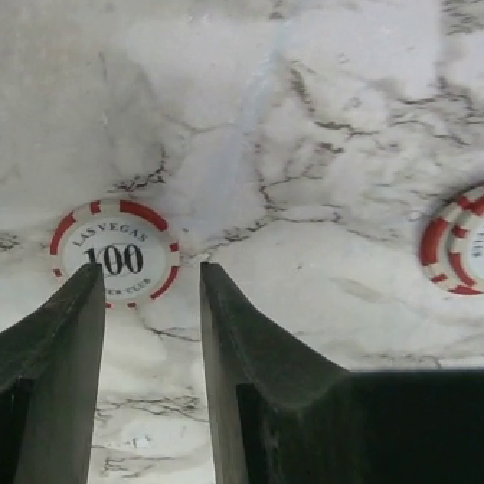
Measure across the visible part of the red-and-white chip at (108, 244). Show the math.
True span ~ 4.0 cm
Edges: (64, 219), (172, 282)
Apparent span = sqrt((172 - 64)**2 + (282 - 219)**2) = 125 px
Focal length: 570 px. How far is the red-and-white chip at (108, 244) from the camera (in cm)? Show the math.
Distance = focal length * true span / apparent span = 570 * 4.0 / 125 = 18.2 cm
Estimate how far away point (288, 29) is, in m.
0.143
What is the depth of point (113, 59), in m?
0.147
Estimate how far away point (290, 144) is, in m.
0.160
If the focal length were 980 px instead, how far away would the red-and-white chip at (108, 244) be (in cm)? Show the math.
Distance = focal length * true span / apparent span = 980 * 4.0 / 125 = 31.4 cm
